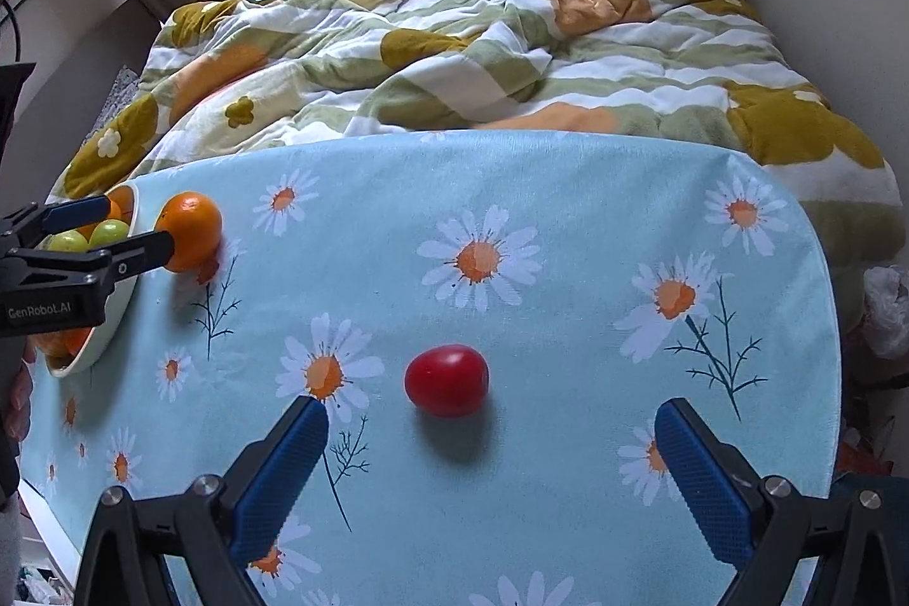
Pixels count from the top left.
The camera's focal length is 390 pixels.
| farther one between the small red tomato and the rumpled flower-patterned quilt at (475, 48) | The rumpled flower-patterned quilt |
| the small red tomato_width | 1.4 inches |
